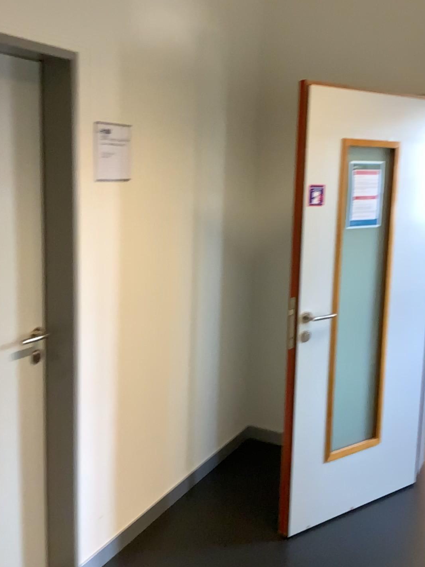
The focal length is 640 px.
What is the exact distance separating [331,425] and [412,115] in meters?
1.52

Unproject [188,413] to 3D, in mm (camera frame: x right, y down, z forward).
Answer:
(-120, 657, 3269)

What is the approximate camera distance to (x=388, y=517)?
307 centimetres

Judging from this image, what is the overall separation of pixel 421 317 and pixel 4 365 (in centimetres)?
202

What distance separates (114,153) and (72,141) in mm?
219

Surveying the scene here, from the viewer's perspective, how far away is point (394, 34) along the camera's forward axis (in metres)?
3.17

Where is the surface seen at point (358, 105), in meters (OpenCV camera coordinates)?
(0.64, -0.77, 2.73)

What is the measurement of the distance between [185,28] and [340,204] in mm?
1051

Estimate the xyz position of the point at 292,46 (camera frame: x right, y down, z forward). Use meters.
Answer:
(0.44, -1.30, 3.43)

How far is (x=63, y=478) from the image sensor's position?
2498mm

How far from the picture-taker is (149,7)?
255 centimetres

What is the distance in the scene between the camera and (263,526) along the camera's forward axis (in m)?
2.98

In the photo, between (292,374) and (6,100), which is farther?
(292,374)

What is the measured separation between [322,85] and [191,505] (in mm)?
2131

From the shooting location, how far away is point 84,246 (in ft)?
7.80

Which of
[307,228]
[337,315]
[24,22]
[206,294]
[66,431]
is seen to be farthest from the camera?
[206,294]

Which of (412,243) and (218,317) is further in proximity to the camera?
(218,317)

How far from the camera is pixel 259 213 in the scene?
12.0 ft

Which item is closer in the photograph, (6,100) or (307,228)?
(6,100)

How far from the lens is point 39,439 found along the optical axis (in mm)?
2481

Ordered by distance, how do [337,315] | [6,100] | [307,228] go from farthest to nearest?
[337,315] > [307,228] > [6,100]

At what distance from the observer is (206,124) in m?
3.10

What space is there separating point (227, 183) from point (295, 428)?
1.32 meters
